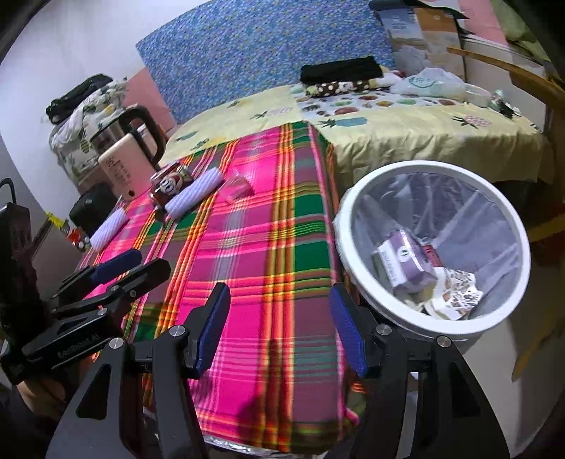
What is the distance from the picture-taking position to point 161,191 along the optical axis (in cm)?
35.0

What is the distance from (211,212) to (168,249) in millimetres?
85

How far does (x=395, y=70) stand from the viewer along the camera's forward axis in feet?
3.075

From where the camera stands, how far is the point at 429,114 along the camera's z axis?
1.701 ft

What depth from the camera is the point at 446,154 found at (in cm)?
44.7

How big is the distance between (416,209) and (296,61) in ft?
4.242

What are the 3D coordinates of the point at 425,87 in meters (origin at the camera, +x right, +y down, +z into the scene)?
(0.642, -0.639, 0.608)

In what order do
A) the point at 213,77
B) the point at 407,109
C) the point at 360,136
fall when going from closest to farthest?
the point at 360,136, the point at 407,109, the point at 213,77

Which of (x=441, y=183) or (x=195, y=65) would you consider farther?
(x=195, y=65)

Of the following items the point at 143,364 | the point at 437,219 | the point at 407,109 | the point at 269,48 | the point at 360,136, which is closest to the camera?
the point at 143,364

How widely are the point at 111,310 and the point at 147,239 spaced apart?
0.270 m

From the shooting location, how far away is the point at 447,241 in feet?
0.893

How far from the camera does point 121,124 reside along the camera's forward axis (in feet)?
1.288

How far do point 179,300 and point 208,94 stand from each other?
1496 mm

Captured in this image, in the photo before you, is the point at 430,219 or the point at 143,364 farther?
the point at 430,219

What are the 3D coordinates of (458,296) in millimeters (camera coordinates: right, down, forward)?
(230, 78, 196)

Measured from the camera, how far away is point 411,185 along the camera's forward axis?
0.268 m

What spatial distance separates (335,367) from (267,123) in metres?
0.836

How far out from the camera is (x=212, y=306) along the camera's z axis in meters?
0.095

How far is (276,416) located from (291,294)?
0.108 meters

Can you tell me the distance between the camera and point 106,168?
1.357ft

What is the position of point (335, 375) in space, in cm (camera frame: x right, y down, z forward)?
(4.5, 10.5, 13.4)

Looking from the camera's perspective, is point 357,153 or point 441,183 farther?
point 357,153
